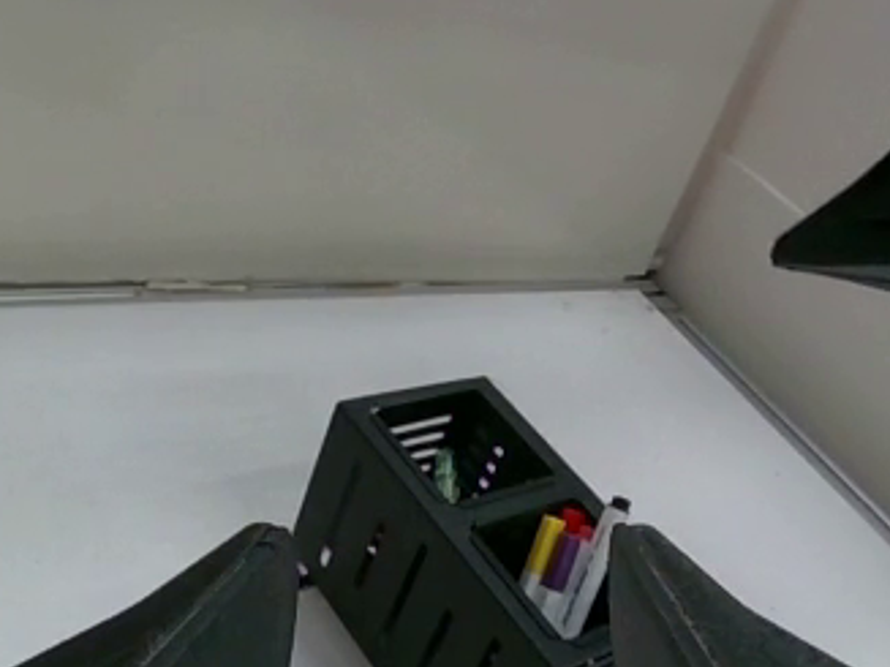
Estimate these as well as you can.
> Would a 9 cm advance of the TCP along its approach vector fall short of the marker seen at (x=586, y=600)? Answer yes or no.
yes
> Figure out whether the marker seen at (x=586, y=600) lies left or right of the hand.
right
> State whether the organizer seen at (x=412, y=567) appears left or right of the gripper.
Confirmed: left.
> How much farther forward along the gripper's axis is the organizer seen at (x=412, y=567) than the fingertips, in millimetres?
It's 202 mm.
